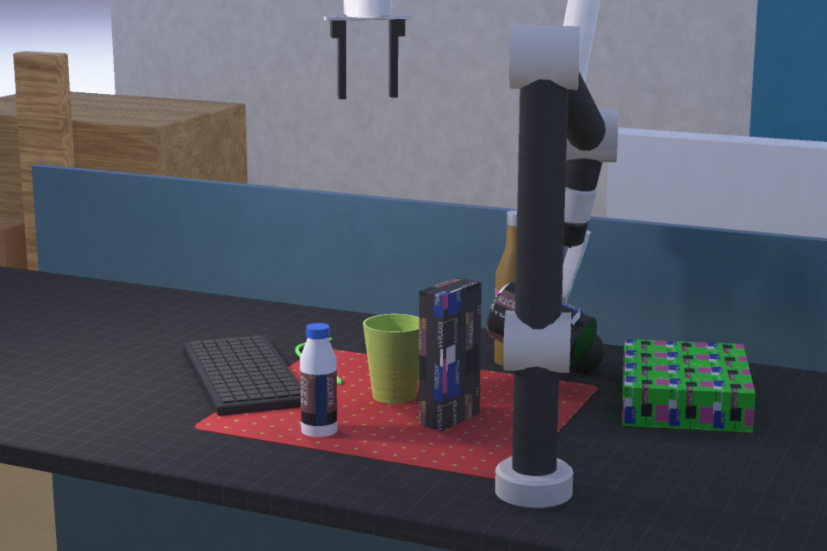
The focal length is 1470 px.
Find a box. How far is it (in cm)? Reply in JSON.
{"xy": [687, 386], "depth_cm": 195.7}
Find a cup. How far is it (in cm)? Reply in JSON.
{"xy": [393, 356], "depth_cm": 202.1}
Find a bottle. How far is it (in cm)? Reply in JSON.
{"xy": [318, 383], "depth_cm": 190.5}
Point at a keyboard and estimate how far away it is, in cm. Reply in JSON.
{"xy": [243, 374], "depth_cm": 211.3}
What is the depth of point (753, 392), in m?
1.93
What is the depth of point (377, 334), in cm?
201.5
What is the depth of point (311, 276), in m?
2.72
